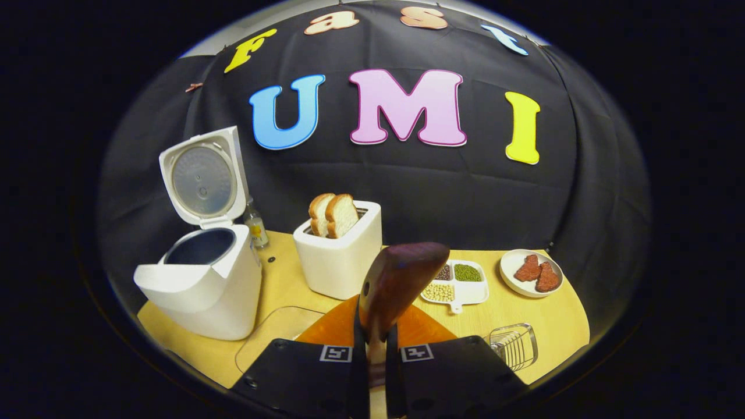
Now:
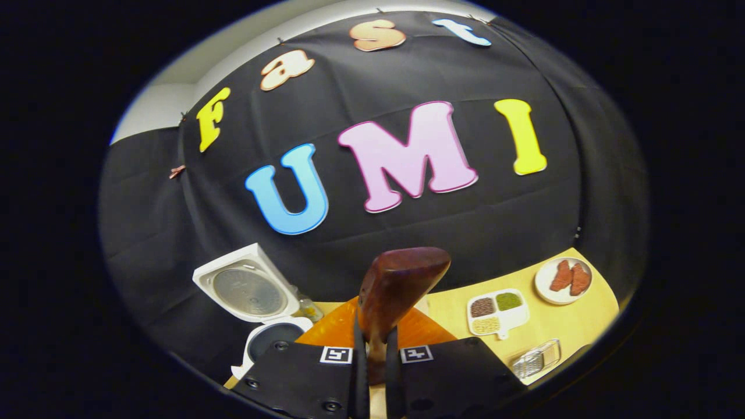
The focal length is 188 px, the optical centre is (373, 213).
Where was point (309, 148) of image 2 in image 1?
[321, 78]
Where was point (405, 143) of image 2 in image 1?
[408, 93]
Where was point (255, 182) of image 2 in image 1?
[259, 98]
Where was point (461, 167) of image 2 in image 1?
[454, 128]
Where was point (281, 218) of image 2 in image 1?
[267, 132]
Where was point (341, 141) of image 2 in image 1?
[351, 78]
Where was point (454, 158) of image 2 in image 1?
[449, 118]
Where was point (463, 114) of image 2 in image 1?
[471, 90]
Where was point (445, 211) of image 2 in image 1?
[425, 163]
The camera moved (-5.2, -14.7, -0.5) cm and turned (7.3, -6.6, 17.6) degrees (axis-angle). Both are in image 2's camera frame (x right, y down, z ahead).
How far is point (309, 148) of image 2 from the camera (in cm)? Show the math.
In image 1: (321, 78)
Lens distortion: too large to triangulate
Estimated depth ≈ 53.9 cm
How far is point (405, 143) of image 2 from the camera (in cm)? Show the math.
In image 1: (408, 93)
Lens distortion: too large to triangulate
Estimated depth ≈ 50.8 cm
